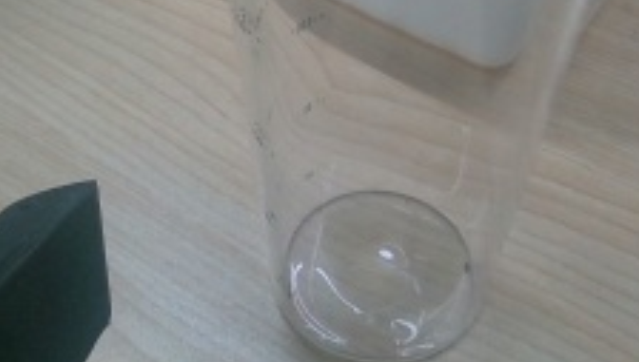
Input: What's the z-distance of the spot at [617, 246] from the camera?
Output: approximately 0.177 metres
Input: How far back from the lens is the spot at [246, 349]?
Output: approximately 0.160 metres
Input: Of the spot at [152, 289] and the spot at [221, 1], which has the smaller depth?
Output: the spot at [152, 289]
Input: Tell me how far it is between the spot at [617, 272] and the spot at [221, 1].
Output: approximately 0.182 metres
Input: Which sits in front relative to the camera, the spot at [617, 272] or the spot at [98, 81]?
Output: the spot at [617, 272]
Input: Under 0.55 metres from the camera, the spot at [192, 66]? Yes or no?
Output: yes
